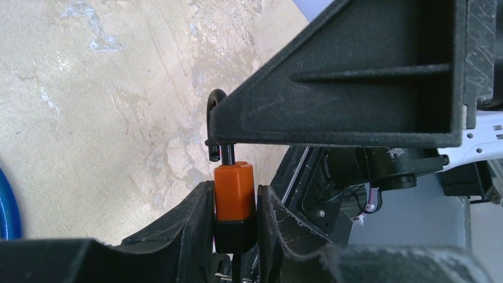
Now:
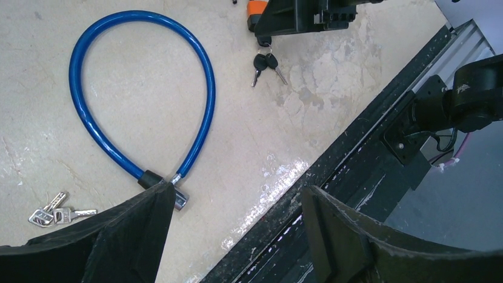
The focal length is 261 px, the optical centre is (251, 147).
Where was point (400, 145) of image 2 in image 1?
[321, 213]
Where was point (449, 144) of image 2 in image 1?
[363, 192]
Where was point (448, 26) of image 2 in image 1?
hidden
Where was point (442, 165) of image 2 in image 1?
[361, 216]
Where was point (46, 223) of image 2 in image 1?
out of view
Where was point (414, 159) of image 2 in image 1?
[336, 223]
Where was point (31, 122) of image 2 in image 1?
out of view
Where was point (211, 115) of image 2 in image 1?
hidden
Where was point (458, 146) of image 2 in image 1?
[370, 190]
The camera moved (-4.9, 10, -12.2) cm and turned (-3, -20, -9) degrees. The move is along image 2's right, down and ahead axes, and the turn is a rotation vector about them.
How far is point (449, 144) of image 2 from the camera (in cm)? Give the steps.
In image 1: (363, 192)
Lens distortion: small
Without the rotation = (363, 192) rotated by (3, 20, 9) degrees = (483, 217)
Disparity in y = 217 − 144 = 73 px
Pixels from centre = 217 − 147 = 70 px
Depth = (focal length × move down − pixels from centre × move ahead) ÷ disparity = (261 × 10 − 70 × (-12.2)) ÷ 73 = (2610 − (-854)) ÷ 73 = 3464 ÷ 73 = 47.5 cm
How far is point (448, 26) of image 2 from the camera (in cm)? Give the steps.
In image 1: hidden, so can't triangulate
Depth by eye ≈ 57.3 cm
